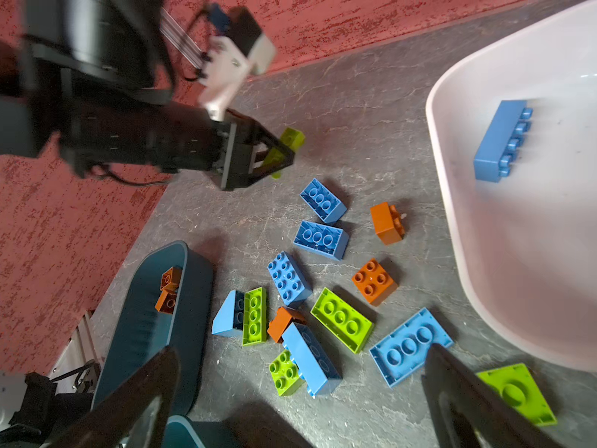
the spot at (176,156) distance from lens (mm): 219
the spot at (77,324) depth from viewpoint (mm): 673
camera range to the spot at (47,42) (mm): 151
